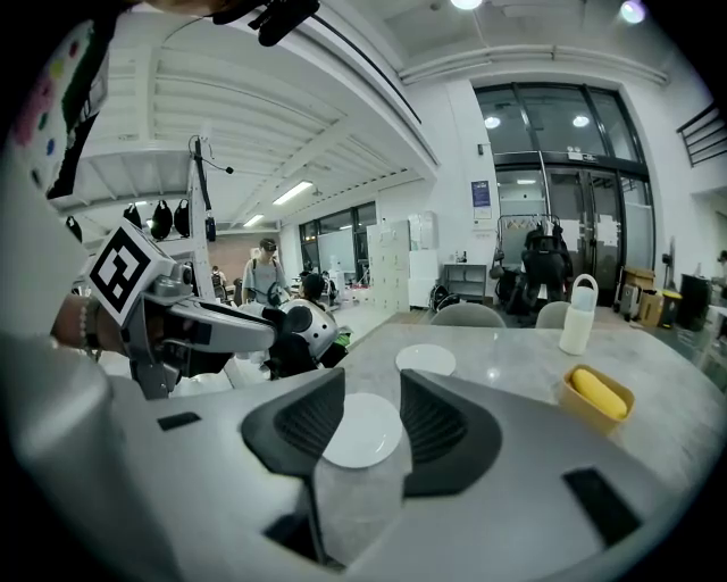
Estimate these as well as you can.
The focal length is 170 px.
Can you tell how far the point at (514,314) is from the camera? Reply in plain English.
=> 2.07 m, roughly.
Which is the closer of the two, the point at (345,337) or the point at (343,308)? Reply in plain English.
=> Pretty sure it's the point at (345,337).
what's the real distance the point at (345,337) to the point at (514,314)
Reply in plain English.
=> Close to 2.46 m.
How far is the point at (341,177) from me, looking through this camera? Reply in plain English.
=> About 3.13 m.
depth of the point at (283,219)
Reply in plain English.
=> The point at (283,219) sits about 4.84 m away.
